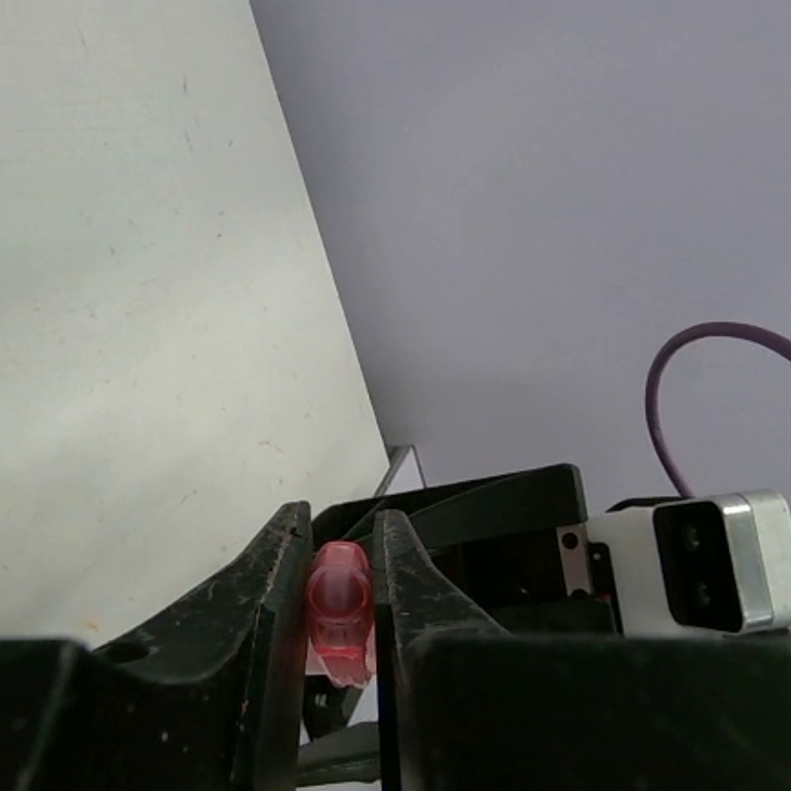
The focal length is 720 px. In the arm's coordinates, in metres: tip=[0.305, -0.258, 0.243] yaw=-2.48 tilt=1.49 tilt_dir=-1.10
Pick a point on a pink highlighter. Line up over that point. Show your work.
Pink highlighter: pixel (340, 608)
Going straight down, the gripper lands: left of the image
Gap right in the image: about -0.012 m (measured parallel to the ground, though from here the point appears right of the landing spot)
Gap up in the image: about -0.020 m
Image right, in the arm's axes = (cos(yaw), sin(yaw)) = (cos(-2.48), sin(-2.48)) = (-0.789, -0.614)
Image up, in the arm's axes = (-sin(yaw), cos(yaw)) = (0.614, -0.789)
Move = gap right * image right + gap up * image up = -0.012 * (-0.789, -0.614) + (-0.020) * (0.614, -0.789) = (-0.003, 0.023) m
Target = tip + move = (0.305, -0.258) + (-0.003, 0.023) = (0.302, -0.235) m
Distance to move = sqrt((-0.003)^2 + 0.023^2) = 0.023 m
Lined up before moving (within 0.02 m)? 0.023 >= 0.02, so no
